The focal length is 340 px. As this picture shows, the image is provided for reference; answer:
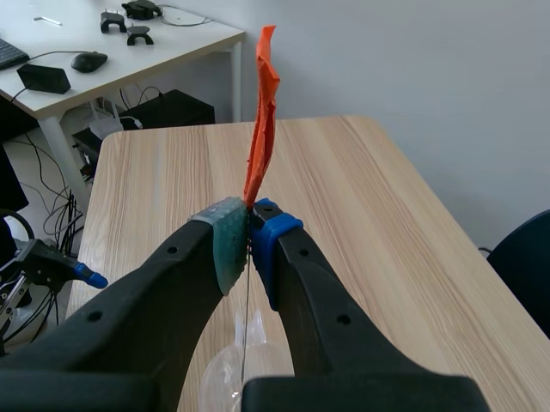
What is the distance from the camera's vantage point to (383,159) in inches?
26.80

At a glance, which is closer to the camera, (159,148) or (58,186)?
(159,148)

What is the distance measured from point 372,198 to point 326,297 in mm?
549

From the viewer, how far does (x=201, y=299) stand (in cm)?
9.6

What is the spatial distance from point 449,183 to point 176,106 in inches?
36.63

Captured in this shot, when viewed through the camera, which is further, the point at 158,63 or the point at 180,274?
the point at 158,63

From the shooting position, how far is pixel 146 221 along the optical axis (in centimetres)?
53.2

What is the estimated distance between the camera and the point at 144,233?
1.694 ft

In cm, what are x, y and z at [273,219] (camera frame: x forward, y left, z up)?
(10.6, 0.2, -0.5)

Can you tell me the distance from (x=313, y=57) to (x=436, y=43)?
346mm

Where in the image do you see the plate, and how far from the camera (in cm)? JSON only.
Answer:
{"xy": [224, 378], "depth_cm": 31.1}

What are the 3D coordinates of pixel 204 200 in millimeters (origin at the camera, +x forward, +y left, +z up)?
(572, 130, 7)

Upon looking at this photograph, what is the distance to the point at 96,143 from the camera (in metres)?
1.022

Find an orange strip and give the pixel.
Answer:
(262,111)

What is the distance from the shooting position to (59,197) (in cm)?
144.9

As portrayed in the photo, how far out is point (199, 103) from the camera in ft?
4.039

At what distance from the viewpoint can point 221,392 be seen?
30.7 centimetres

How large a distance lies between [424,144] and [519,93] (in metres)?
0.243

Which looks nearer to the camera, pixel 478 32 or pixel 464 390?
pixel 464 390
